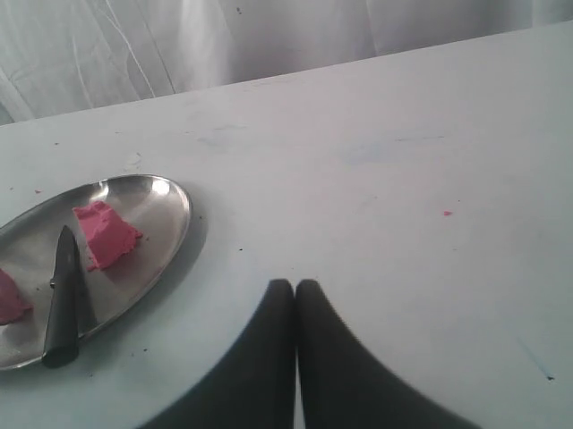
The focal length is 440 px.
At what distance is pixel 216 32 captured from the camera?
29.19 inches

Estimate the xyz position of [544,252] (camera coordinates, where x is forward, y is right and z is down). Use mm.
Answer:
(308, 179, 40)

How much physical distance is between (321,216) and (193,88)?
0.51 metres

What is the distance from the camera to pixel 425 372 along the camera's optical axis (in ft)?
0.85

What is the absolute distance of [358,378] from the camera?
7.0 cm

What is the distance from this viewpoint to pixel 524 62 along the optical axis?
553mm

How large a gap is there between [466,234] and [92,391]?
0.959 feet

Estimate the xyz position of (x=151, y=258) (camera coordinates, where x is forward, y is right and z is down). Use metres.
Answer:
(0.411, -0.124, 0.059)

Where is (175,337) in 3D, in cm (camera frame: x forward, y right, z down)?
(32.8, -8.2, 10.6)

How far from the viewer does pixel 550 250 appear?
0.31 meters

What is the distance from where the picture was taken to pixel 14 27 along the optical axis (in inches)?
31.98

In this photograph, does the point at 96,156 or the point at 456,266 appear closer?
the point at 456,266

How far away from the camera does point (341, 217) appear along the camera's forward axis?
1.283ft

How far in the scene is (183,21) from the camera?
2.430ft

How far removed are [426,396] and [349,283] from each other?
9.7 cm

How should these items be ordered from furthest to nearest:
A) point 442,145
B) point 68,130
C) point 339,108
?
point 68,130 → point 339,108 → point 442,145

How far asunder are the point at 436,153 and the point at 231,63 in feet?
1.50

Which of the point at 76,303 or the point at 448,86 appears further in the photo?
the point at 448,86

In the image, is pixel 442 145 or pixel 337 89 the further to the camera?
pixel 337 89

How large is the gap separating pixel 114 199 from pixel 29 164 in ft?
0.86

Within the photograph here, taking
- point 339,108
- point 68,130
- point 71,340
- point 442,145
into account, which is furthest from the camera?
point 68,130

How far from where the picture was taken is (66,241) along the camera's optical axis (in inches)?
17.75

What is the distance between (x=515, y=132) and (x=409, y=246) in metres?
0.18
